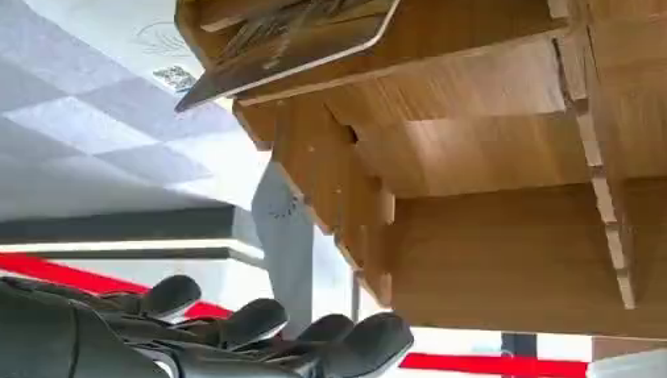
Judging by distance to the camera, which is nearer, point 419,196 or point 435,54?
point 435,54

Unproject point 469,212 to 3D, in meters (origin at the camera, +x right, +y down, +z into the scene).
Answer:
(0.060, 0.011, 0.268)

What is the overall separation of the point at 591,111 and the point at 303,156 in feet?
0.34

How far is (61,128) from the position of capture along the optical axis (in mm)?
2417

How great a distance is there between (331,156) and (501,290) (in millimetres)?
91

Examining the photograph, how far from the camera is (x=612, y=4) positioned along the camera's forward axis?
0.515ft

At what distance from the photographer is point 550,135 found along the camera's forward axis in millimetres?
230

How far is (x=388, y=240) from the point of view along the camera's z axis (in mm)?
282

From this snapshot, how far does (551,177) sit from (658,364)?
2.644 ft

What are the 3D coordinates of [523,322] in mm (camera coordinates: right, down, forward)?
(76, 54, 242)

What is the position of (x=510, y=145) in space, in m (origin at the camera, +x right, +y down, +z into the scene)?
(0.070, -0.018, 0.241)

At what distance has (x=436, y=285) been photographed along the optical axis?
0.27 m

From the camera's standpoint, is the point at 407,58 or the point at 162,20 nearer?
the point at 407,58

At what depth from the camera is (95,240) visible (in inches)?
136.92

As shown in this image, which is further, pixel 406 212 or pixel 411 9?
pixel 406 212

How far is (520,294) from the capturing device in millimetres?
246

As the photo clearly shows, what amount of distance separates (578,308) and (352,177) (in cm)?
10.3

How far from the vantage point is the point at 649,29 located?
0.17 meters

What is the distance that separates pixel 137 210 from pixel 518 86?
3.64m

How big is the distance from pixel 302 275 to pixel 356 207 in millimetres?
1154

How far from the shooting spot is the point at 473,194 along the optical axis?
0.27 meters
